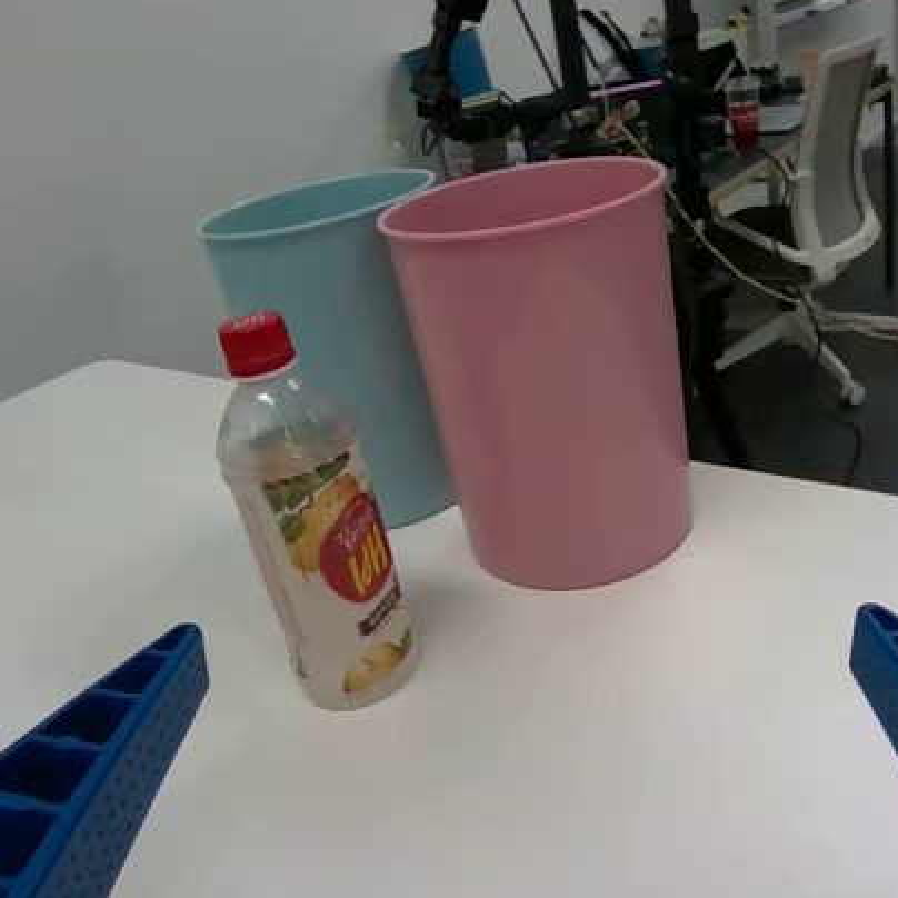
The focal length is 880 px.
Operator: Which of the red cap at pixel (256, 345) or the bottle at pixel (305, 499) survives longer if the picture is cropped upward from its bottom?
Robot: the red cap
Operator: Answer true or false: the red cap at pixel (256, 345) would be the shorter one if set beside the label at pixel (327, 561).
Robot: true
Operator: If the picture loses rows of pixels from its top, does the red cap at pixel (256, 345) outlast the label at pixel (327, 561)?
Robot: no
